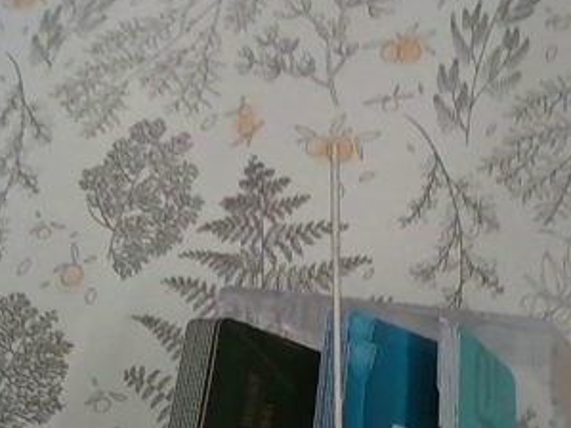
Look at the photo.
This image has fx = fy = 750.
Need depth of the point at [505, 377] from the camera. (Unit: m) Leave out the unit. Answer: 0.246
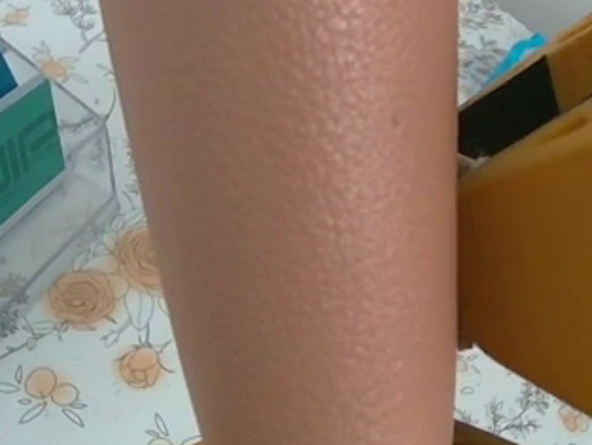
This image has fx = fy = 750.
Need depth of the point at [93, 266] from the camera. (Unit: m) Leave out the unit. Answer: 0.334
